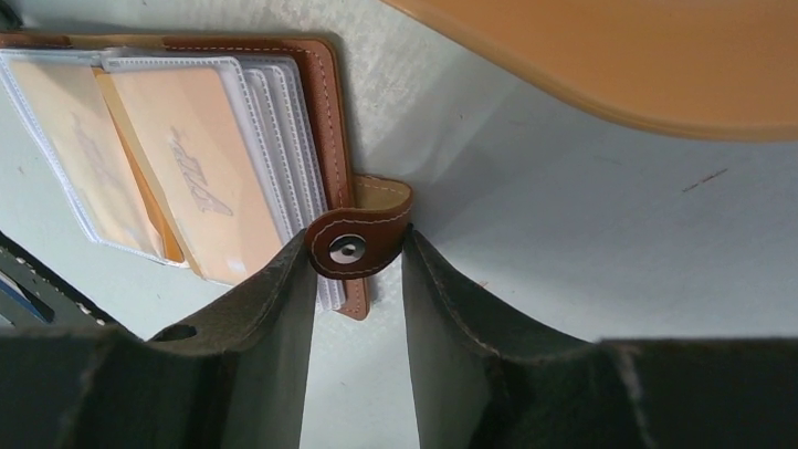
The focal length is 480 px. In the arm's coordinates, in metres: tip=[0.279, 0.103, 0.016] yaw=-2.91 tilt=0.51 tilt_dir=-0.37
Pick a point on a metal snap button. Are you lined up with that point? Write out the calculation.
Metal snap button: pixel (348, 247)
Spot straight below the gripper: (359, 237)
Error right in the image ~ 0.003 m
Error up in the image ~ 0.009 m, ignoring height (the point only appears below the landing spot because of the viewpoint)
Image right, in the arm's axes = (cos(yaw), sin(yaw)) = (cos(-2.91), sin(-2.91)) = (-0.973, -0.230)
Image up, in the arm's axes = (-sin(yaw), cos(yaw)) = (0.230, -0.973)
Move = error right * image right + error up * image up = 0.003 * (-0.973, -0.230) + 0.009 * (0.230, -0.973) = (-0.001, -0.009) m
Target = tip + move = (0.279, 0.103) + (-0.001, -0.009) = (0.278, 0.094) m
Distance to move = sqrt((-0.001)**2 + (-0.009)**2) = 0.009 m
Lined up (within 0.02 m)? 0.009 < 0.02, so yes
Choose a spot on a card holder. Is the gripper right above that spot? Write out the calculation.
Card holder: pixel (358, 206)
Spot straight below the gripper: (359, 237)
Error right in the image ~ 0.000 m
Error up in the image ~ 0.012 m
Image right, in the arm's axes = (cos(yaw), sin(yaw)) = (cos(-2.91), sin(-2.91)) = (-0.973, -0.230)
Image up, in the arm's axes = (-sin(yaw), cos(yaw)) = (0.230, -0.973)
Move = error right * image right + error up * image up = 0.000 * (-0.973, -0.230) + 0.012 * (0.230, -0.973) = (0.003, -0.012) m
Target = tip + move = (0.279, 0.103) + (0.003, -0.012) = (0.282, 0.091) m
Distance to move = sqrt(0.003**2 + (-0.012)**2) = 0.012 m
Lined up (within 0.02 m)? 0.012 < 0.02, so yes
